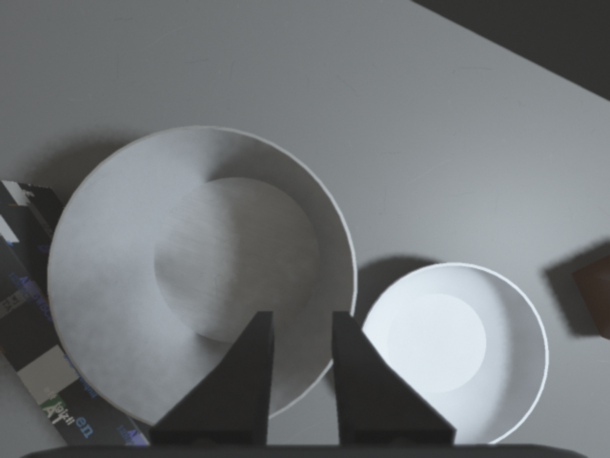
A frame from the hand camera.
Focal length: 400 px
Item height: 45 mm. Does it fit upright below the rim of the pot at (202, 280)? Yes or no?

Yes.

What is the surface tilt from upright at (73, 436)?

90 degrees.

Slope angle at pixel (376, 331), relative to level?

40 degrees.

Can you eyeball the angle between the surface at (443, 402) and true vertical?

56 degrees.

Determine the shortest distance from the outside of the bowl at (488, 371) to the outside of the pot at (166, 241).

25 mm.

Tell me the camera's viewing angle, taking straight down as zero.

1 degree.

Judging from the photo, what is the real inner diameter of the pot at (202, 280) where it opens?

136 mm.

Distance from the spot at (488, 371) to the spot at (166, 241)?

238 mm.

